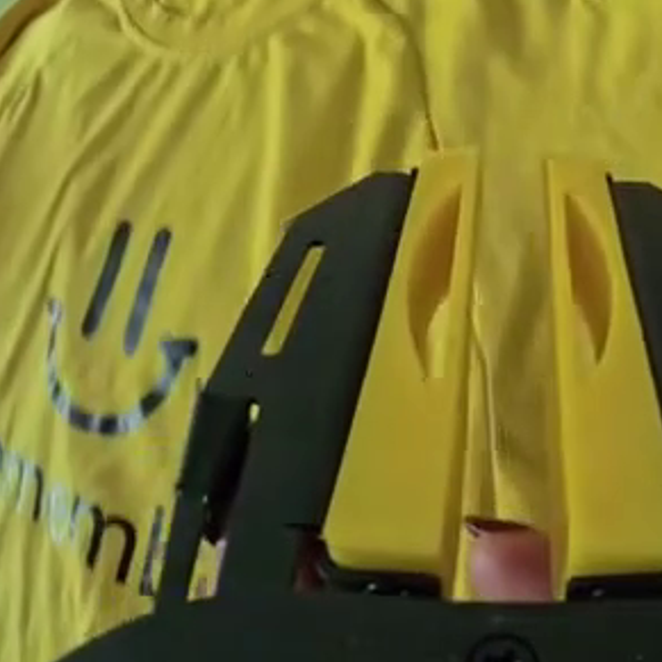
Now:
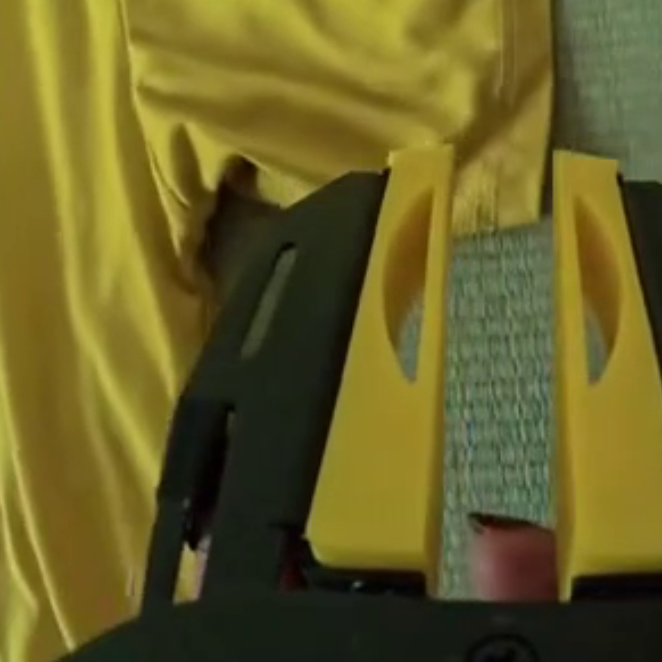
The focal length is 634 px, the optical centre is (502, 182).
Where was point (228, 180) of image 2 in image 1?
hidden
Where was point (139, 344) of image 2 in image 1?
out of view
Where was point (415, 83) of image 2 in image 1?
out of view
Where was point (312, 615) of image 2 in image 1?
on the gripper
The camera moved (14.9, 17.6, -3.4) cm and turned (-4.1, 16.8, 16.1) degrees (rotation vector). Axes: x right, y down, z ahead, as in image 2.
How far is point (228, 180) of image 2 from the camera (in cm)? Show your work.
Match in image 1: hidden, so can't triangulate
Estimated depth ≈ 28.2 cm
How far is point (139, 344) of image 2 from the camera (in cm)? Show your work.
Match in image 1: out of view, so can't triangulate
Estimated depth ≈ 26.9 cm
